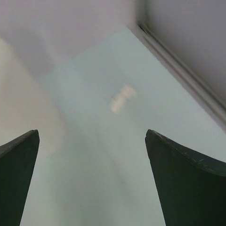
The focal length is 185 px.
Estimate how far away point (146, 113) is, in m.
0.471
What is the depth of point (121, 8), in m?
0.574
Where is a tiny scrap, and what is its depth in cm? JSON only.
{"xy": [123, 98], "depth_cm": 50.4}
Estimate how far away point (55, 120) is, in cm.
54.2
